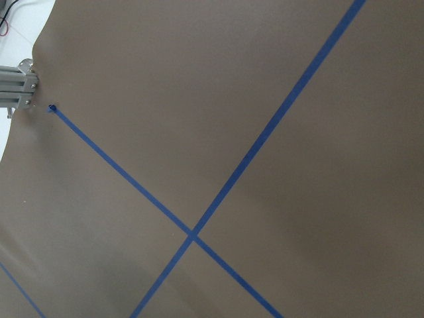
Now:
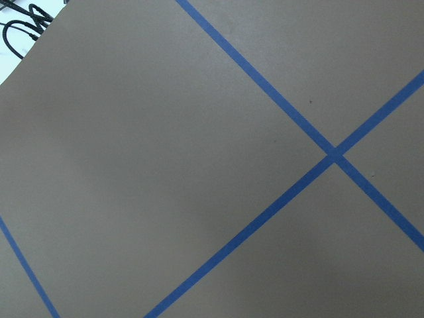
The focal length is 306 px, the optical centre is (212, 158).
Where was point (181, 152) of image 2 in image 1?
[231, 19]
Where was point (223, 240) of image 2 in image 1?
[289, 87]
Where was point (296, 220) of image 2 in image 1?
[358, 45]
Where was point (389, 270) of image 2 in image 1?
out of view
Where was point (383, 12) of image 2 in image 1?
out of view
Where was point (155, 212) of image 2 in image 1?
[219, 84]
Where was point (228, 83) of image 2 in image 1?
out of view
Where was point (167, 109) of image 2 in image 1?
out of view
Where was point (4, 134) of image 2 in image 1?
[65, 62]
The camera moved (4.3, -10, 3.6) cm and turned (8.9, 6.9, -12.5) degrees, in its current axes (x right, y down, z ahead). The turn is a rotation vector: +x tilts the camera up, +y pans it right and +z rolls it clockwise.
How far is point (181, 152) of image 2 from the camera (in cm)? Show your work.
In image 1: (231, 19)
Lens distortion: small
With the camera's turn undone = (231, 19) rotated by (-8.9, -6.9, 12.5) degrees = (217, 76)
Shift in y = 76 - 152 = -76 px
Pixels from centre = 76 - 158 = -82 px
Depth = (focal length * move down - pixels from centre * move ahead) / shift = (306 * (-10) - (-82) * 3.6) / (-76) = (-3060 - (-295.2)) / (-76) = -2764.8 / (-76) = 36.4 cm
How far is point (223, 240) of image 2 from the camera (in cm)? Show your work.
In image 1: (289, 87)
Lens distortion: small
With the camera's turn undone = (289, 87) rotated by (-8.9, -6.9, 12.5) degrees = (258, 150)
Shift in y = 150 - 240 = -90 px
Pixels from centre = 150 - 158 = -8 px
Depth = (focal length * move down - pixels from centre * move ahead) / shift = (306 * (-10) - (-8) * 3.6) / (-90) = (-3060 - (-28.8)) / (-90) = -3031.2 / (-90) = 33.7 cm
